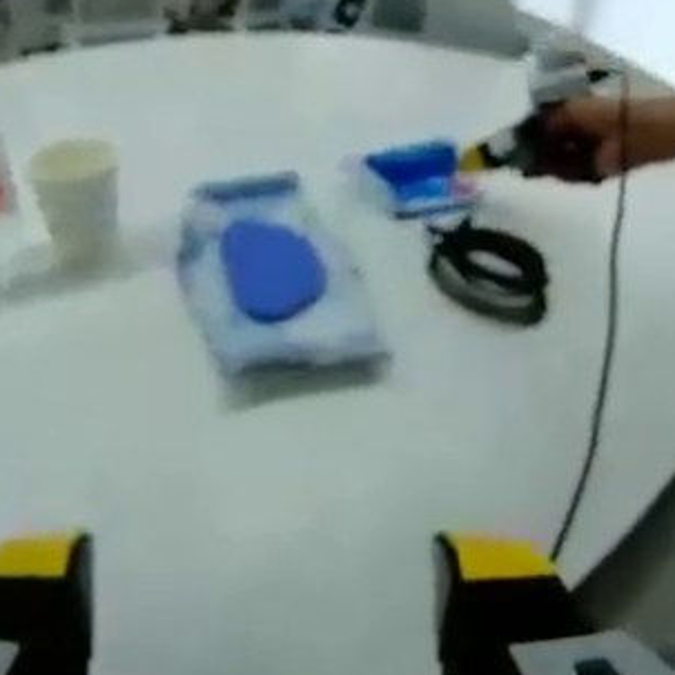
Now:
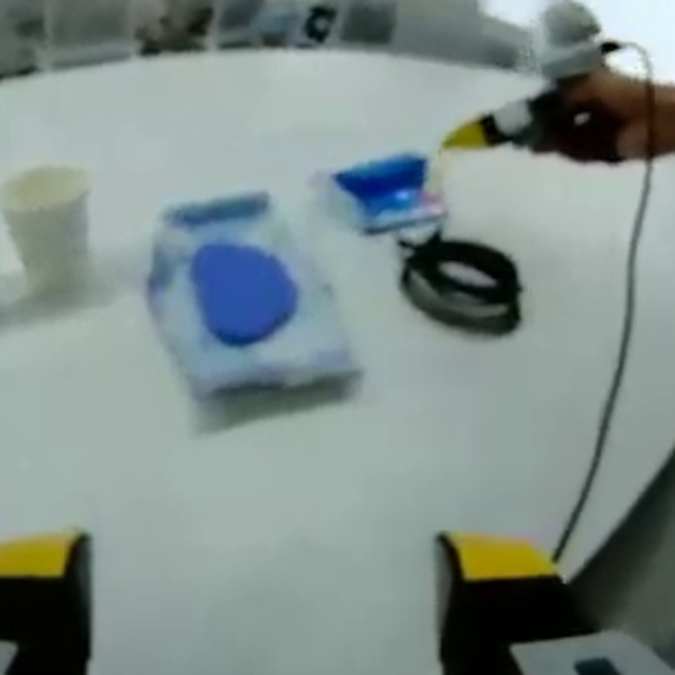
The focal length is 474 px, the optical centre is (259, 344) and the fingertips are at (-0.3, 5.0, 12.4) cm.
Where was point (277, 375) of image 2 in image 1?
[305, 354]
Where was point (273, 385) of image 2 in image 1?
[302, 364]
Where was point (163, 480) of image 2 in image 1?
[187, 456]
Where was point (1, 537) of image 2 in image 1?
[8, 530]
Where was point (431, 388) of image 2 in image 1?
[455, 376]
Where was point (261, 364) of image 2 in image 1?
[290, 342]
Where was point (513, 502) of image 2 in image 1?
[527, 495]
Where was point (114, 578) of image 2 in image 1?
[123, 566]
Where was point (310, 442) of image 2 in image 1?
[336, 423]
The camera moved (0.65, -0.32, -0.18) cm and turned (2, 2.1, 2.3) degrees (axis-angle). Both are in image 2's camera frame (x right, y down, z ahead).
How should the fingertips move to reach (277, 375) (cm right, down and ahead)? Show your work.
In image 1: (305, 354)
Lens distortion: small
Without the rotation = (305, 354) rotated by (-2, -2.1, -2.3) degrees = (288, 369)
Disparity in x = 288 - 277 = 11 px
Pixels from centre = 288 - 259 = 29 px
Depth = (focal length * move right - pixels from centre * move ahead) / disparity = (474 * 0.65 - 29 * (-0.18)) / 11 = (308.1 - (-5.22)) / 11 = 313.32 / 11 = 28.5 cm
Right of the camera = (x - centre x) * depth / focal length = (277 - 259) * 28.5 / 474 = 1.1 cm
Down from the camera = (y - centre y) * depth / focal length = (375 - 344) * 28.5 / 474 = 1.9 cm
Offset = (right, down, depth) - fingertips = (1.1, 1.9, 28.5) - (-0.3, 5.0, 12.4) = (1.4, -3.1, 16.1) cm
Would closing now pinch that exact spot? no
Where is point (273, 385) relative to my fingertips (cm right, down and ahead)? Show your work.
In image 1: (302, 364)
Lens distortion: too large to triangulate
Depth by eye: about 29.5 cm
Right of the camera = (x - centre x) * depth / focal length = (273 - 259) * 29.5 / 474 = 0.9 cm
Down from the camera = (y - centre y) * depth / focal length = (385 - 344) * 29.5 / 474 = 2.6 cm
Offset = (right, down, depth) - fingertips = (0.9, 2.6, 29.5) - (-0.3, 5.0, 12.4) = (1.2, -2.4, 17.1) cm
Would closing now pinch that exact spot? no
